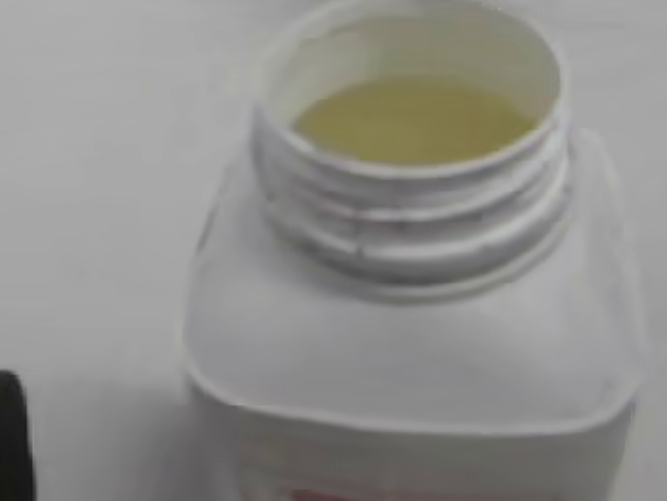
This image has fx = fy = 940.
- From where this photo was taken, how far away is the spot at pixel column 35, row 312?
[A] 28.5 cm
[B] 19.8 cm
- B
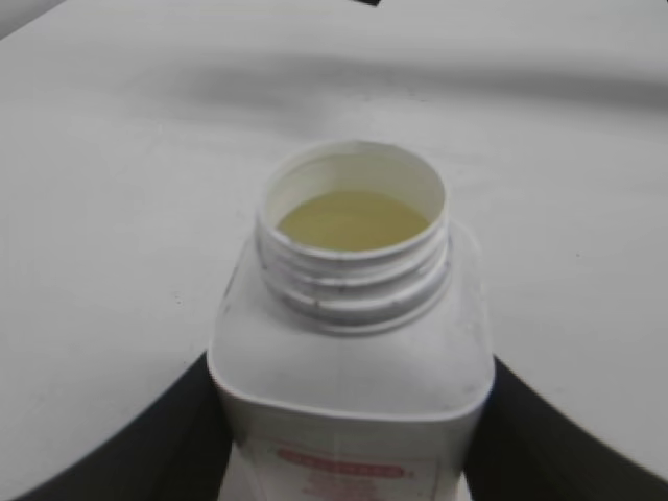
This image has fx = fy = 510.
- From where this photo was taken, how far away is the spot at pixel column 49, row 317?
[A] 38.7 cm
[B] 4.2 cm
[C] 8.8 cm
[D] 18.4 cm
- D
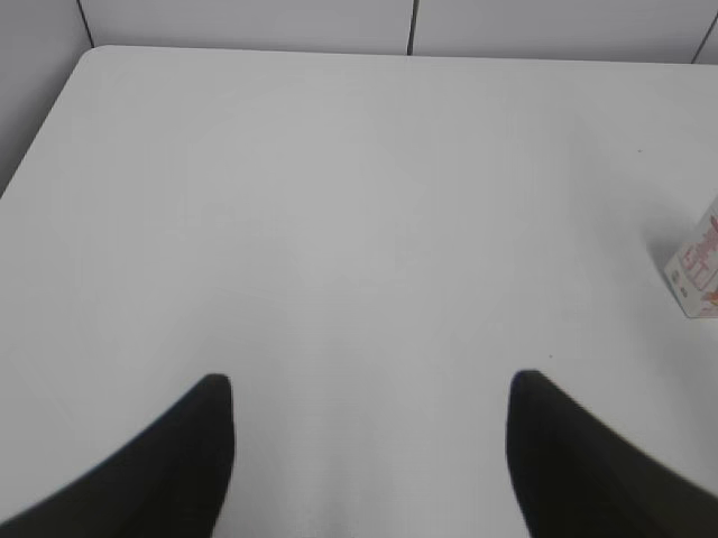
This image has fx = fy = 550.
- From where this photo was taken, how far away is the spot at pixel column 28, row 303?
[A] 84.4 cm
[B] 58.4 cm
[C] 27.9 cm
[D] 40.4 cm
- D
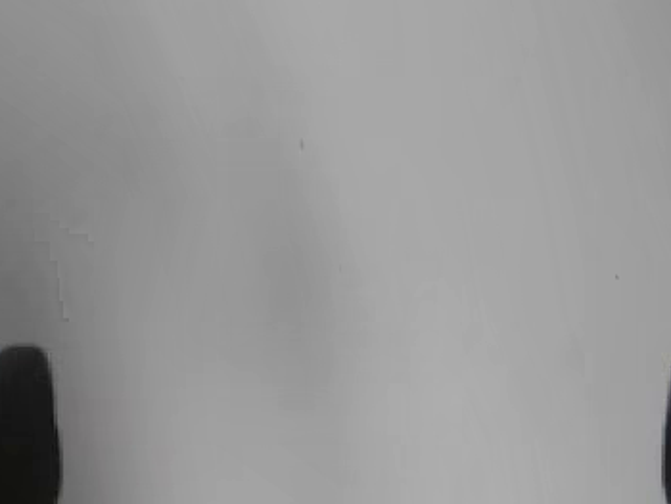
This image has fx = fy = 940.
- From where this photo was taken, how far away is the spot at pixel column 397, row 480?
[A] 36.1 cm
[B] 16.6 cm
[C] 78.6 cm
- A
